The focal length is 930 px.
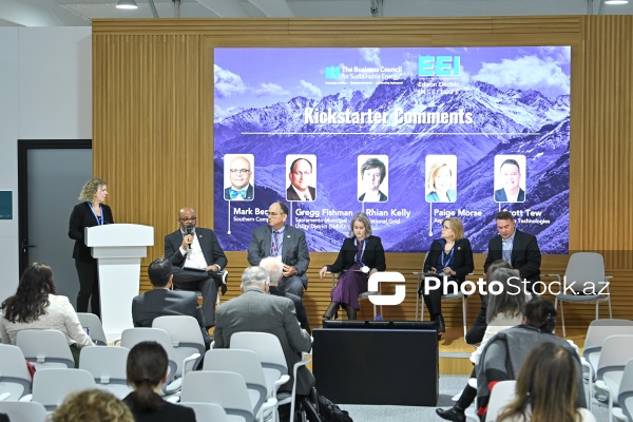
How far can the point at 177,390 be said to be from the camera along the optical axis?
20.8 feet

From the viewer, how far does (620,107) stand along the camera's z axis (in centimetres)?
1038

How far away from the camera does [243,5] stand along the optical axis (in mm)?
13398

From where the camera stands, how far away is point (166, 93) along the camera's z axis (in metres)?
10.8

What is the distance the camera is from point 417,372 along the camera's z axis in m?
7.56

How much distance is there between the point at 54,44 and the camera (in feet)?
36.7

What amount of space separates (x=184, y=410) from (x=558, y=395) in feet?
4.79

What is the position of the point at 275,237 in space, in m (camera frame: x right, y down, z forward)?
(-0.43, 0.29, 9.88)

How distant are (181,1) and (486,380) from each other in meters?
9.38

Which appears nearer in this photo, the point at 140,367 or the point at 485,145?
the point at 140,367

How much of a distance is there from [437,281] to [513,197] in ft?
4.89

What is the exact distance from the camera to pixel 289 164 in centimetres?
1071

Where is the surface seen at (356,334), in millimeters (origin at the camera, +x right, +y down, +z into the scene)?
(324, 1014, 7590)

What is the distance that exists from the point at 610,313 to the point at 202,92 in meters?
5.18

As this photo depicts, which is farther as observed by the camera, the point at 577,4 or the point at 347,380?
the point at 577,4

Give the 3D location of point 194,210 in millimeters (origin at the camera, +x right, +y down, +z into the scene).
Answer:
(-1406, -6, 10703)

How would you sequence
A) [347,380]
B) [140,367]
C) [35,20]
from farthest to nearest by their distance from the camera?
[35,20], [347,380], [140,367]

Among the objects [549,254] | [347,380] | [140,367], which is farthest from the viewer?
[549,254]

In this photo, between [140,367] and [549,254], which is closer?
[140,367]

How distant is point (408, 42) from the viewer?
10609 mm

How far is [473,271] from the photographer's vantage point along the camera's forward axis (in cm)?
1002

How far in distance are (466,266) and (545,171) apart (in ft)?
5.34

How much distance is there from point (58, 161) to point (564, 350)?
9016mm
